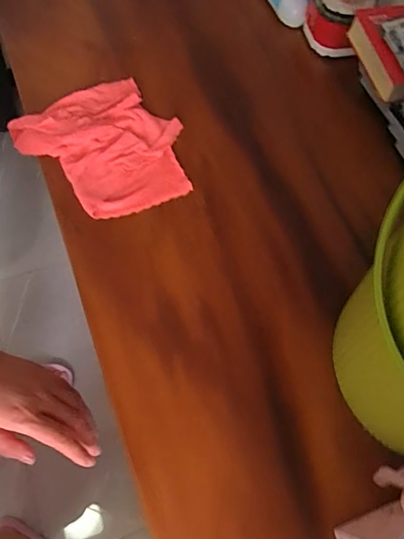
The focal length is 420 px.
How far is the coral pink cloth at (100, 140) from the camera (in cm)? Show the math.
Opposite edges: (8, 126), (192, 189)
Physical size ≈ 25.7 cm
Size in the image = √((192 − 8)² + (189 − 126)²) = 194 px
Distance = focal length × physical size / size in the image = 420 × 25.7 / 194 = 55.6 cm
